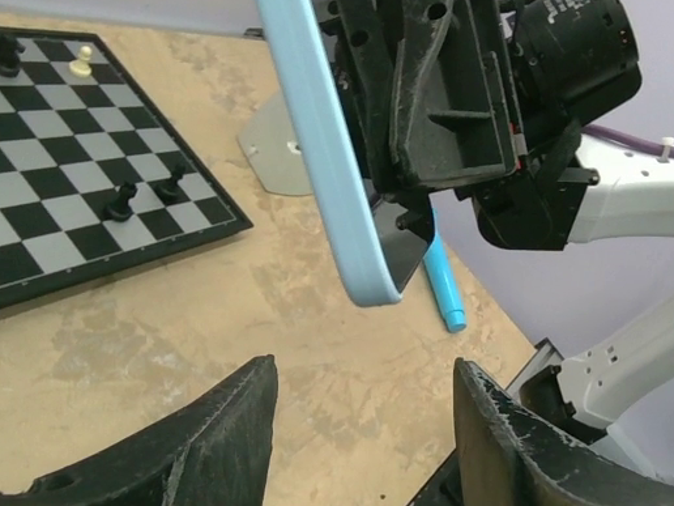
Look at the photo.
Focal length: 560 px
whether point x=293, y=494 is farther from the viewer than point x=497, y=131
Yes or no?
Yes

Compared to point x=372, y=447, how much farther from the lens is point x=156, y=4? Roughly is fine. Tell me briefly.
29 cm, approximately.

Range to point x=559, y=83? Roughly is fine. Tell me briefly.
Point x=559, y=83 sits about 28 cm away.

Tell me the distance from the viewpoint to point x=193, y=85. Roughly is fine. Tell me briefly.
Around 80 cm.

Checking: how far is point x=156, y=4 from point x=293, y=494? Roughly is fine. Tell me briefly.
Straight line: 71 cm.

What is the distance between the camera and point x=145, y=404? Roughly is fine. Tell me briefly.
About 47 cm from the camera.

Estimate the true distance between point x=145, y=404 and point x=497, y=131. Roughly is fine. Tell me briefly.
Just about 37 cm.

